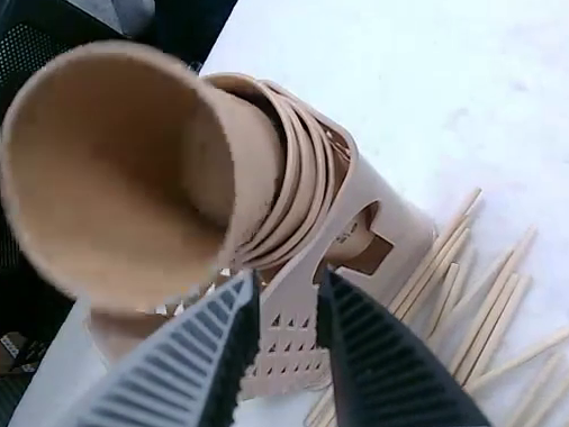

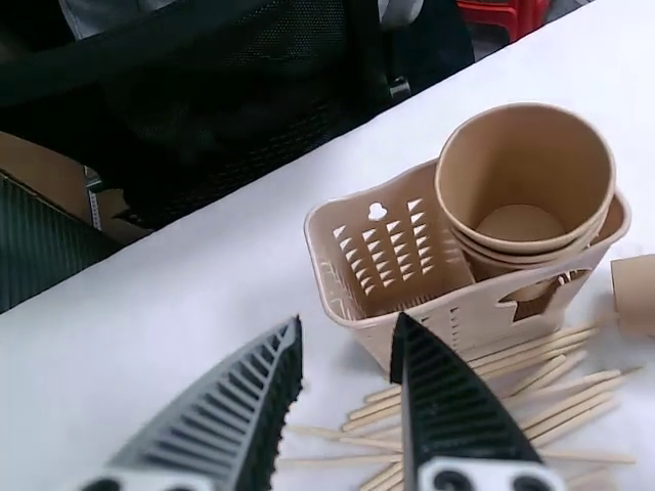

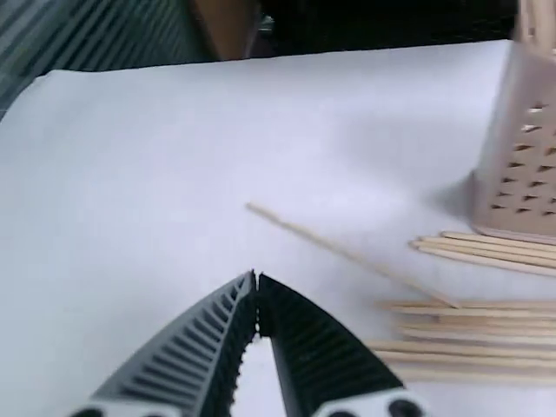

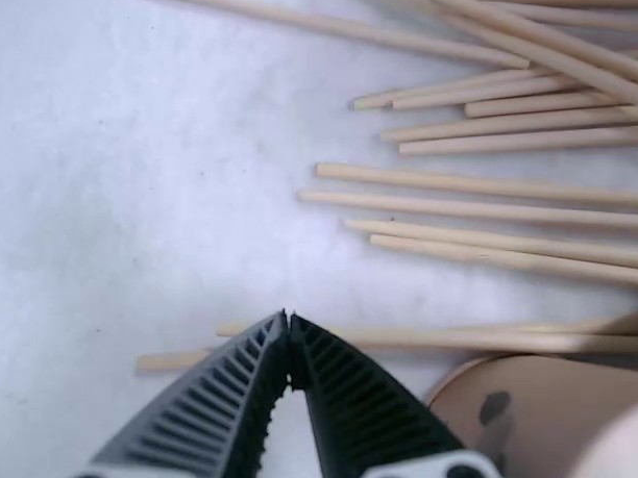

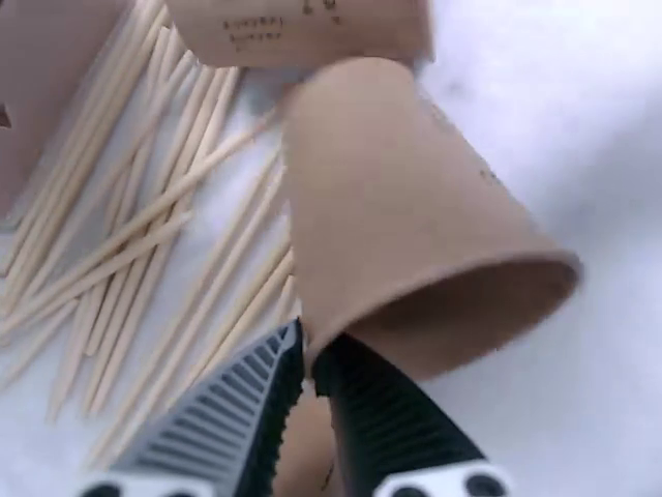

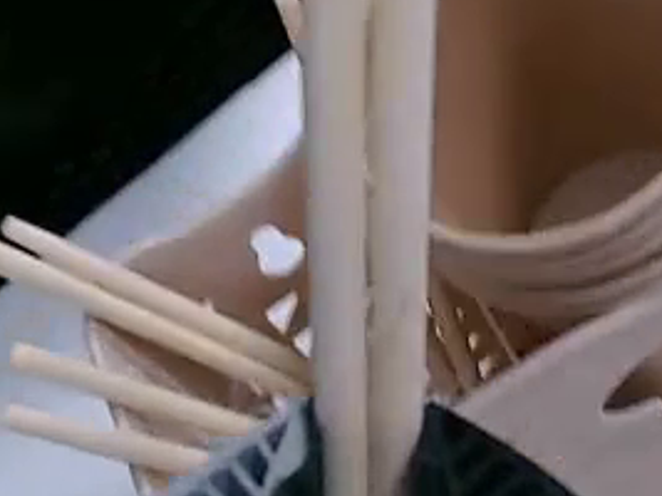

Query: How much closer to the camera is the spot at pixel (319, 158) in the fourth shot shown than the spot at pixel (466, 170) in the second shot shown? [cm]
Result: 7.3
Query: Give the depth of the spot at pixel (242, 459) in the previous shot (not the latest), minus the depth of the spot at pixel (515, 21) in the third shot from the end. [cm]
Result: -7.8
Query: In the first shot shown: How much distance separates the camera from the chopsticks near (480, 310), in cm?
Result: 30.5
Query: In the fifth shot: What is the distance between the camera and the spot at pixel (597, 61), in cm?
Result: 17.4
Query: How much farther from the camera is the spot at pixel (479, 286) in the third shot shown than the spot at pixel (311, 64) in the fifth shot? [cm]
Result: 7.8
